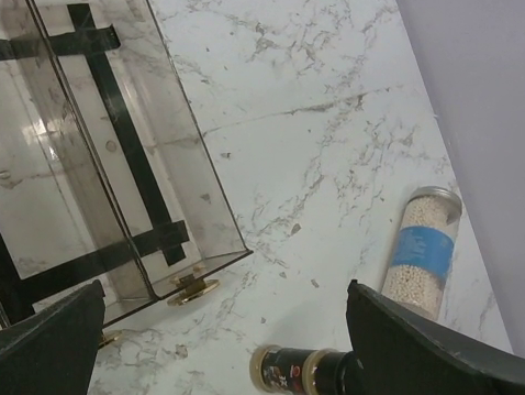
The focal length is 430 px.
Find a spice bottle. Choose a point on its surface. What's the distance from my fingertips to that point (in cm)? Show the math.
Where the fingertips would meet: at (224, 297), depth ≈ 14.9 cm
Spice bottle: at (421, 263), depth ≈ 44.0 cm
Forward = object depth − fingertip depth = 44.0 − 14.9 = 29.1 cm
Right of the fingertips ≈ 19.9 cm
Down from the fingertips ≈ 0.6 cm
Distance = √(forward² + right² + down²) = √(29.1² + 19.9² + 0.6²) = 35.3 cm
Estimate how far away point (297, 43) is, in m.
0.46
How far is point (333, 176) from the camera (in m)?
0.46
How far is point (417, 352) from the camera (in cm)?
9.5
